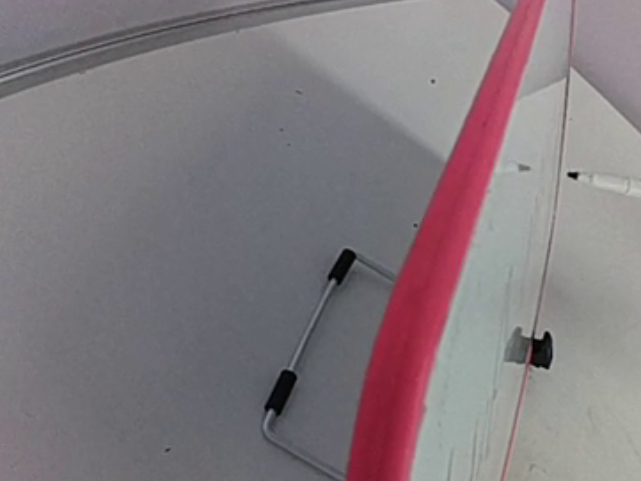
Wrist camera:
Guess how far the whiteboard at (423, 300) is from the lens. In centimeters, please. 6.0
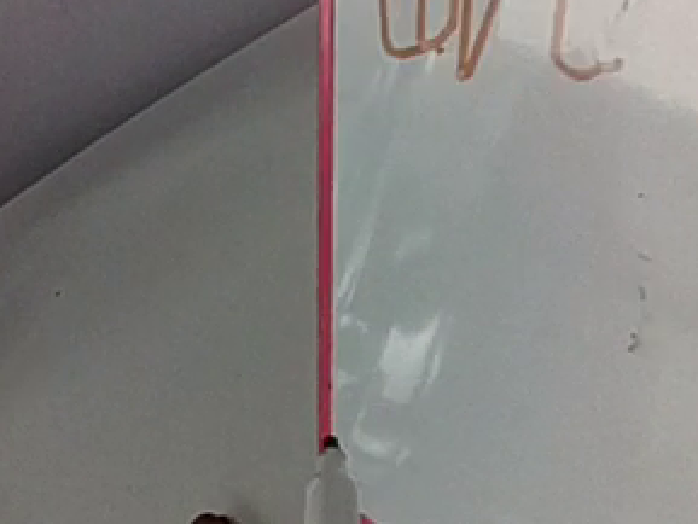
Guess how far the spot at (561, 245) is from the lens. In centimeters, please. 22.0
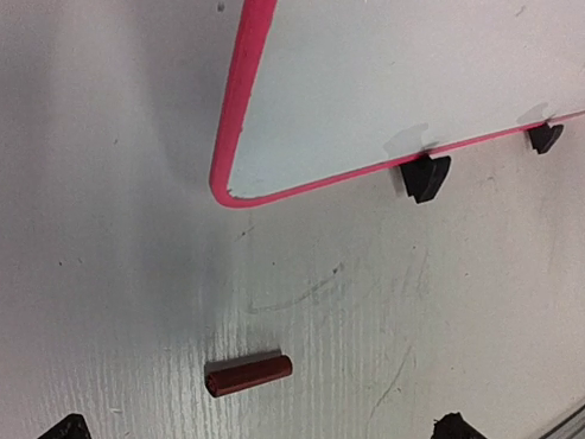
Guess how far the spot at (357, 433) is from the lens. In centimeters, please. 21.8
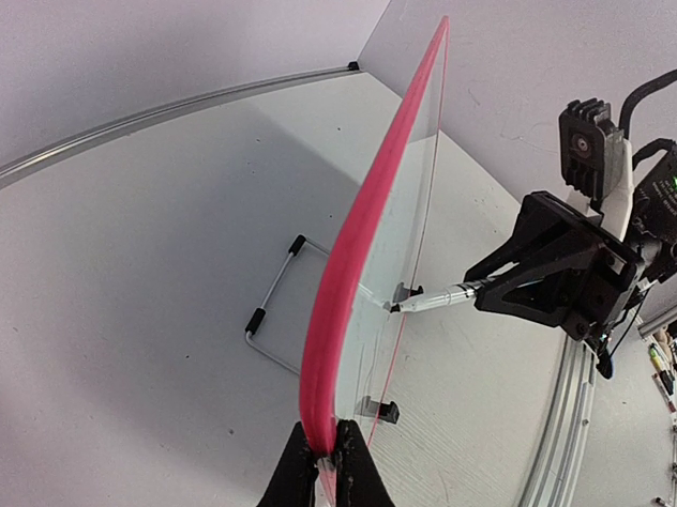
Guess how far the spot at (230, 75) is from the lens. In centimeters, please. 56.4
